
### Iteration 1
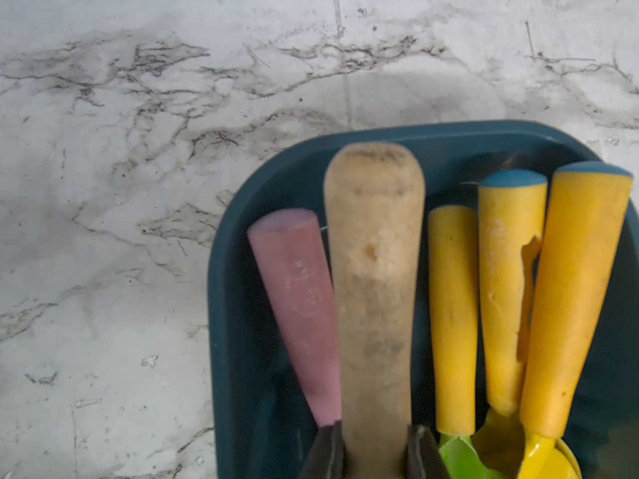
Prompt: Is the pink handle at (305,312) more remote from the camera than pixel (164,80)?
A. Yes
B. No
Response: B

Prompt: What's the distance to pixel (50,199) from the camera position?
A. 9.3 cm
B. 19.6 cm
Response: B

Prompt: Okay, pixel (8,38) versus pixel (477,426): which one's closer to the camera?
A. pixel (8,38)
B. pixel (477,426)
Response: B

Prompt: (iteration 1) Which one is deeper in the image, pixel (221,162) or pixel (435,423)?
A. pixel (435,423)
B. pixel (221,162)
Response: B


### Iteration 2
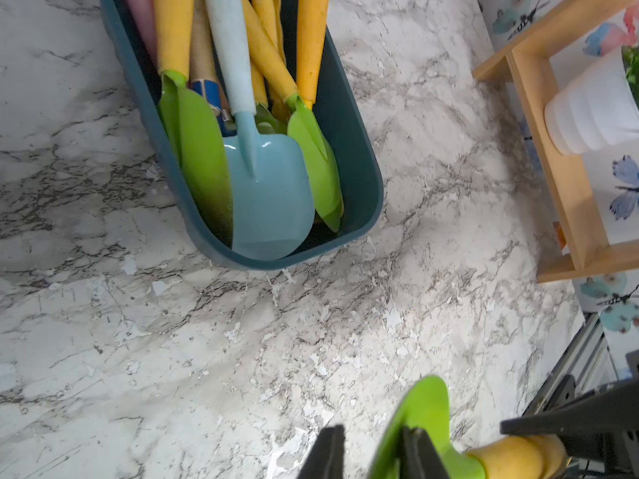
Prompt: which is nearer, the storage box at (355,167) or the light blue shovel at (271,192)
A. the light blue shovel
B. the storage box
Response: A

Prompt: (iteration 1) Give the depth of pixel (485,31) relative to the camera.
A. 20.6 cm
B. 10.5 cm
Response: A

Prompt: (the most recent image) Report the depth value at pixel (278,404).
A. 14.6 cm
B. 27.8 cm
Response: B

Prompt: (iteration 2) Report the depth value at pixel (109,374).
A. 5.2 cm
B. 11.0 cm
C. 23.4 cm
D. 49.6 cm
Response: C

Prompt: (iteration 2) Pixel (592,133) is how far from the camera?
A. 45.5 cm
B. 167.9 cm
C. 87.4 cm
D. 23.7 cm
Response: A

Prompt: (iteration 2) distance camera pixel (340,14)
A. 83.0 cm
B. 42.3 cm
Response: B

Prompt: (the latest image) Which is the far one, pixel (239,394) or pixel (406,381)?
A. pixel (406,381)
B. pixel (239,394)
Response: A

